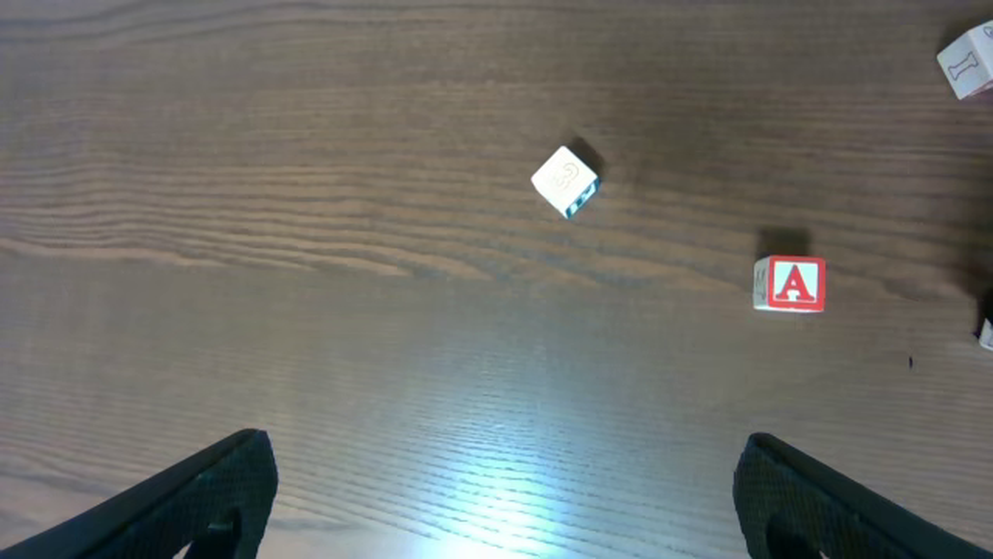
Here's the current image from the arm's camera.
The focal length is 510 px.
Would you need to slide right to line up with the cube at (967, 55)? Write 1 for yes and 0 for no.

1

How far ahead of the fingertips is the block at (792, 277), measured along the gripper's pointing direction? Tell me briefly.

Estimated 0.183 m.

can u tell if the block at (792, 277) is left or right of gripper
Tell me briefly.

Right!

How much more forward travel do the fingers need to be level with the cube at (967, 55)? Tell me briefly.

Approximately 0.238 m.

